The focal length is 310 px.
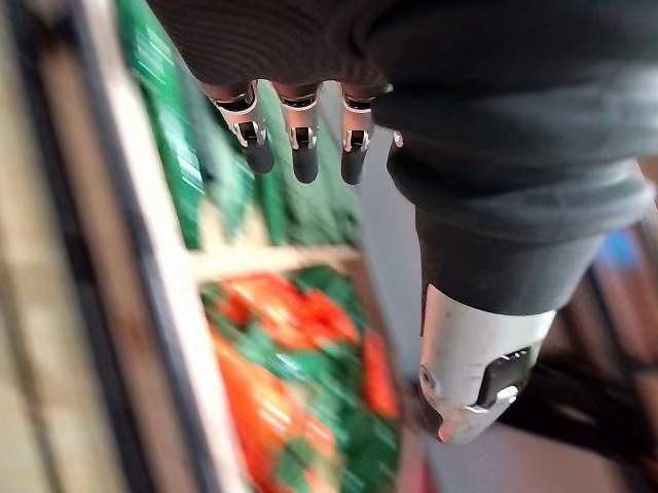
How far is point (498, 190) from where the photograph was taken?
6.2cm

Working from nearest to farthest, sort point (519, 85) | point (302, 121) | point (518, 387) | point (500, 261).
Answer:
1. point (519, 85)
2. point (500, 261)
3. point (518, 387)
4. point (302, 121)

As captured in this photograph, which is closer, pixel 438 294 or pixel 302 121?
pixel 438 294

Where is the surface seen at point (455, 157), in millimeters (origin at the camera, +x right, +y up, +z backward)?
(23, 19, -61)

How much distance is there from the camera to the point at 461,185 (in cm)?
6.5

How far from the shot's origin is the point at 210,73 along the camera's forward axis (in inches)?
3.50

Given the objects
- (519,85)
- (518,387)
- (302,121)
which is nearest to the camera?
(519,85)

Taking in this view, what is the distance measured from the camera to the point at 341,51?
6.3 centimetres

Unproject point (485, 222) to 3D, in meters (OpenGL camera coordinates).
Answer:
(0.030, 0.007, -0.064)

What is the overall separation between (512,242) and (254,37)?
0.073m

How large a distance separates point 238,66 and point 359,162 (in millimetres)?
106

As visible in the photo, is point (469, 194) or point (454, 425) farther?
point (454, 425)

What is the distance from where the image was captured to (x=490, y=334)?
85 mm

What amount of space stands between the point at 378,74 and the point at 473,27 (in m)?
0.029

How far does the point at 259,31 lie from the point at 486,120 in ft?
0.168

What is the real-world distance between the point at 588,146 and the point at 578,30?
1.8cm

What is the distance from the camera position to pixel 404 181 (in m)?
0.073

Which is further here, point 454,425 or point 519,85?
point 454,425

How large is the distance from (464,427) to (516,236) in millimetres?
82

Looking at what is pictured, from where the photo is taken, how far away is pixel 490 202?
6.3 cm

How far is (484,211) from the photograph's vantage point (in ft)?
0.207

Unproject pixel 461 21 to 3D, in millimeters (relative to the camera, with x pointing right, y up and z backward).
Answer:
(18, 33, -44)

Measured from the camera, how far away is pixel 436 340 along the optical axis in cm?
9.9
